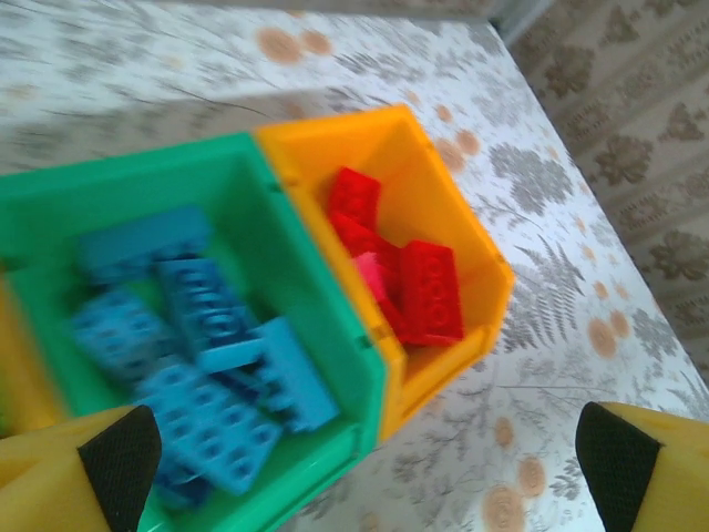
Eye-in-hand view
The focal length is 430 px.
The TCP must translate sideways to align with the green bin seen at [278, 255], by forty-four millimetres left.
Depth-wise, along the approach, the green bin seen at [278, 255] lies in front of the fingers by one hundred thirty-six millimetres.
